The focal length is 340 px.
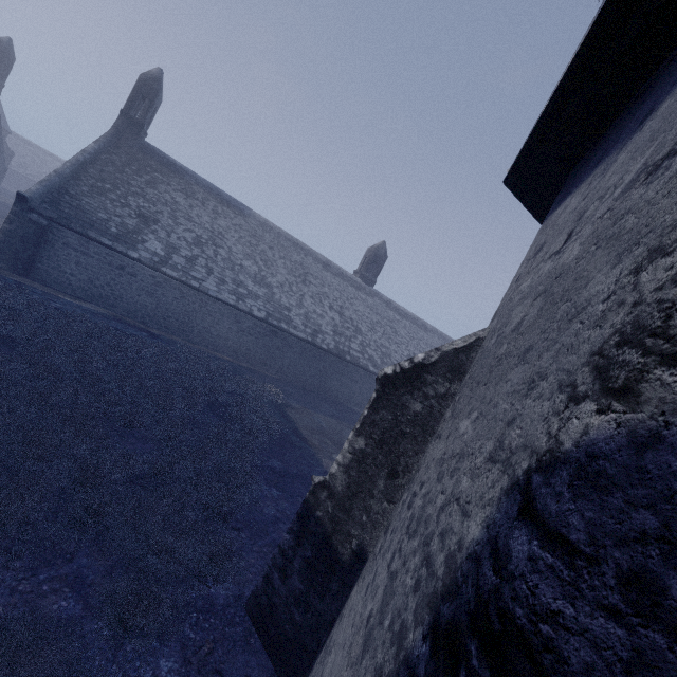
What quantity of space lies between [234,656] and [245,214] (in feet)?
78.1

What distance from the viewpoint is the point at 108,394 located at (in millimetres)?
8641

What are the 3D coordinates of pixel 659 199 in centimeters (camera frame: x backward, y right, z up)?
(-155, 147, 64)

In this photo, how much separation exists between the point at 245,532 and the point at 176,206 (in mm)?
19052

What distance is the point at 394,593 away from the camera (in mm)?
2379

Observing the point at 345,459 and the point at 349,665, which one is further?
the point at 345,459

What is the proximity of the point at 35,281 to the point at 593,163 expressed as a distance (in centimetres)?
1981

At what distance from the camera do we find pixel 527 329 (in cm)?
253

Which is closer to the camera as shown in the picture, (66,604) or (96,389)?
(66,604)

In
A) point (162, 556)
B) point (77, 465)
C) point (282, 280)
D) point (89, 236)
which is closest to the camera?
point (162, 556)

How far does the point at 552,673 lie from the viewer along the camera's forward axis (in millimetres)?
981

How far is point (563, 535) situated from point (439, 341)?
33713mm

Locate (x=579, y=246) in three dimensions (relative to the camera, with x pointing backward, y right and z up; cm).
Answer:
(-234, 167, 63)

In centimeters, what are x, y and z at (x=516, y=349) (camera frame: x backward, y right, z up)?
(-253, 133, -8)

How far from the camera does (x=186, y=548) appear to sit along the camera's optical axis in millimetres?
4914

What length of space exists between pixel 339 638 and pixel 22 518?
13.9 ft

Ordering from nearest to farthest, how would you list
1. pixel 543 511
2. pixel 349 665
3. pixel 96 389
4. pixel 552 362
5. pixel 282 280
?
pixel 543 511, pixel 552 362, pixel 349 665, pixel 96 389, pixel 282 280

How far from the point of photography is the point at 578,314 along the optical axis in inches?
69.9

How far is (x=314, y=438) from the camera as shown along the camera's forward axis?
13727 millimetres

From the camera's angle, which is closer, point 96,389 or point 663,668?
point 663,668

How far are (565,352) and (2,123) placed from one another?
228 feet

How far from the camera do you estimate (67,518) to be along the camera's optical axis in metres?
4.77

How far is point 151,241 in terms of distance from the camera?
1750cm
